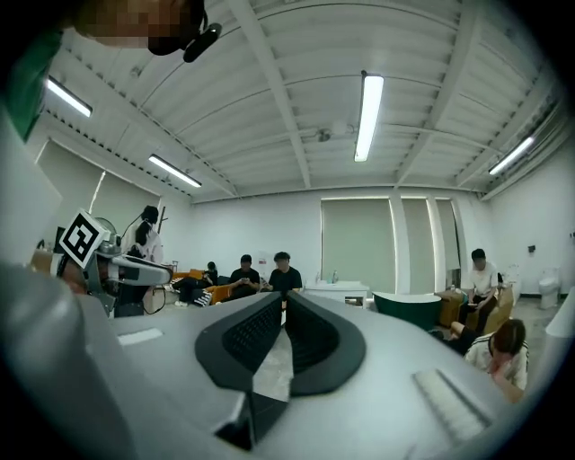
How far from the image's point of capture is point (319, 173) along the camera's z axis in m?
2.528

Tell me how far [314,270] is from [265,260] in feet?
3.171

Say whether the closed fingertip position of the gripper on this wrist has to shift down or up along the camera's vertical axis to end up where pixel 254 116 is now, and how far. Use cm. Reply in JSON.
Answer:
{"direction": "up", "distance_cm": 139.6}

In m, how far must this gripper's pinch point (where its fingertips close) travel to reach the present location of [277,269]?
2.135

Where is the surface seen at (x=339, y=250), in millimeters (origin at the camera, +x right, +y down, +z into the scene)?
(1060, 485, 2503)

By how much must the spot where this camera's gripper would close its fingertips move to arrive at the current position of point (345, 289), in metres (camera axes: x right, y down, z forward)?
(0.910, 0.901, 1.698)

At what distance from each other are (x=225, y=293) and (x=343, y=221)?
2.723m

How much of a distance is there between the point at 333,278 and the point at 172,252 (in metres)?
4.177

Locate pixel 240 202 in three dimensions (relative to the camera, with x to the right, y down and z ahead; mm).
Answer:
(-1108, -569, 3344)

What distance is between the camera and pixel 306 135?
1677 millimetres

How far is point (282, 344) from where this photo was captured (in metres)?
1.446

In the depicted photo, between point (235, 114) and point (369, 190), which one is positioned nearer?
point (235, 114)

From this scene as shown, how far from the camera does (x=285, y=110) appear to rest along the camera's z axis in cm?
121.5

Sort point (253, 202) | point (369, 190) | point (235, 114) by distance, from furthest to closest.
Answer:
point (253, 202) → point (369, 190) → point (235, 114)

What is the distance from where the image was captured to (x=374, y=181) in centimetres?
232.0

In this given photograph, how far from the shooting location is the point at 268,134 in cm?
168.9

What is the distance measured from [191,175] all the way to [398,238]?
451.6 centimetres

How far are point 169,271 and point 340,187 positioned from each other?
279.5 centimetres

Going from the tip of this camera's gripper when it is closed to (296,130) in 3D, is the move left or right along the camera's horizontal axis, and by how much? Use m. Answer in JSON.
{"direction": "right", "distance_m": 0.154}

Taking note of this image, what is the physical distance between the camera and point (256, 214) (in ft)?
10.255

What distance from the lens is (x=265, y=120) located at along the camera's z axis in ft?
4.830

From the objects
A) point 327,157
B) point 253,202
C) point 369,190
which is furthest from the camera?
point 253,202

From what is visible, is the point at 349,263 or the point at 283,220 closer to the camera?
the point at 349,263

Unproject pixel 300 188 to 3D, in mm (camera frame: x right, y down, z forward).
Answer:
(340, -766, 2766)

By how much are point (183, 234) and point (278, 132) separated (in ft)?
12.799

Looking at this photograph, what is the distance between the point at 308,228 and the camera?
9.010 feet

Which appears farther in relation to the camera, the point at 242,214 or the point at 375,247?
the point at 242,214
